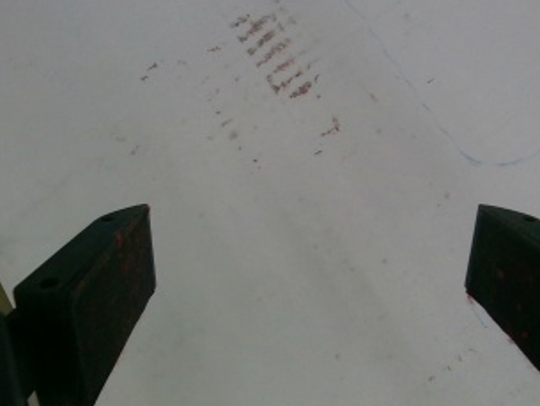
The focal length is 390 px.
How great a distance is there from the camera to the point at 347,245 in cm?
26.3

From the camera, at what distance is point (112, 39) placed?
0.968 feet

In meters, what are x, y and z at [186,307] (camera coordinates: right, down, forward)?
(-0.057, 0.072, 0.265)

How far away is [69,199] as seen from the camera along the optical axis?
0.280m

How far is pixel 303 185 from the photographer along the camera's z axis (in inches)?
10.68

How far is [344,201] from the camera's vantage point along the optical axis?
268mm

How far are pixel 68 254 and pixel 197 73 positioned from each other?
0.240 metres

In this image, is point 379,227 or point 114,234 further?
point 379,227

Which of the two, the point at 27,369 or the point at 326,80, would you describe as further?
the point at 326,80

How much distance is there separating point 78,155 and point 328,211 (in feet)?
0.614

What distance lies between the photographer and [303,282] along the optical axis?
0.860 ft

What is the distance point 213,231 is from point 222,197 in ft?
0.081

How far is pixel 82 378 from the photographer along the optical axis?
0.067m

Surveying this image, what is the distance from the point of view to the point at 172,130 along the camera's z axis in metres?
0.283

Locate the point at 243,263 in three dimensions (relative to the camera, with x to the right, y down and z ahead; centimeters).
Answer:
(-1.8, 4.2, 26.7)

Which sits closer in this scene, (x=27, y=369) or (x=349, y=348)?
(x=27, y=369)

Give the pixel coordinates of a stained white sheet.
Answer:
(324,103)

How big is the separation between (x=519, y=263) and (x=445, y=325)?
0.640 feet
